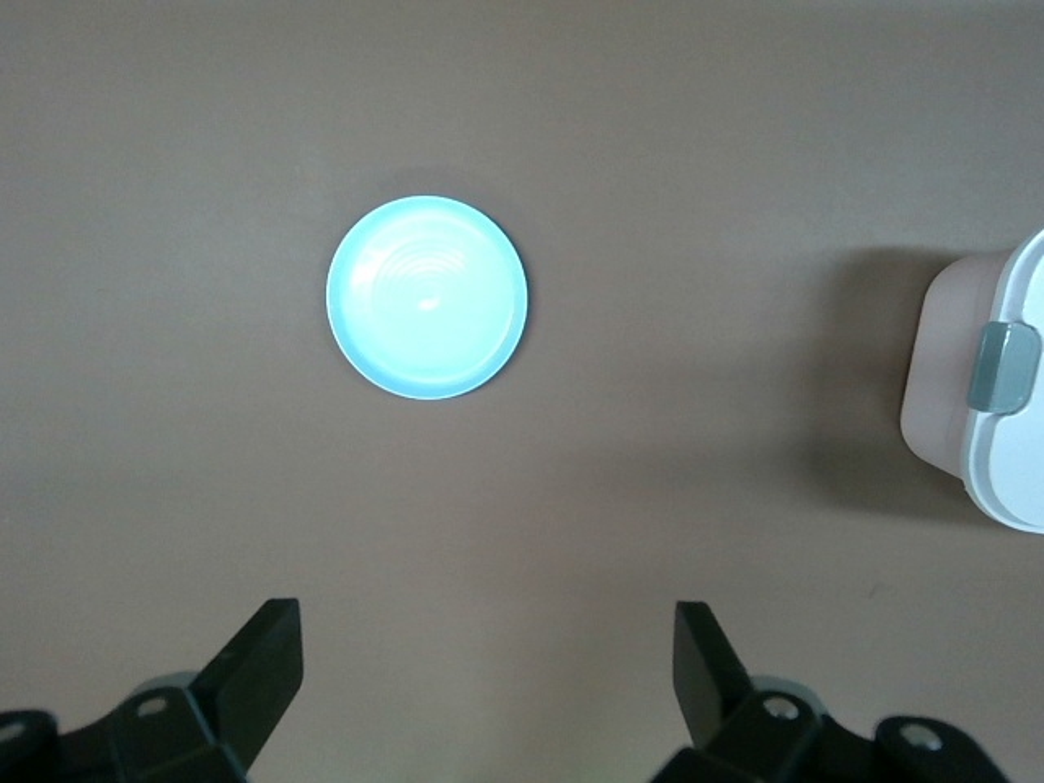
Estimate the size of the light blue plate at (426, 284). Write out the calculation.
True span ≈ 18.5 cm
Opposite edges: (426, 196), (426, 398)
Span in pixels = 398 - 196 = 202 px
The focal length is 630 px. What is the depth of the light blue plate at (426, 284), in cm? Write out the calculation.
Depth = focal length · true span / span in pixels = 630 · 18.5 / 202 = 57.7 cm
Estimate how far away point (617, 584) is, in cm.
63.8
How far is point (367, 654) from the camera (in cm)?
65.4
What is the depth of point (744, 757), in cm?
9.0
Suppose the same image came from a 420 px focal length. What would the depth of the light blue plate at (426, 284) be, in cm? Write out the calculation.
Depth = focal length · true span / span in pixels = 420 · 18.5 / 202 = 38.5 cm
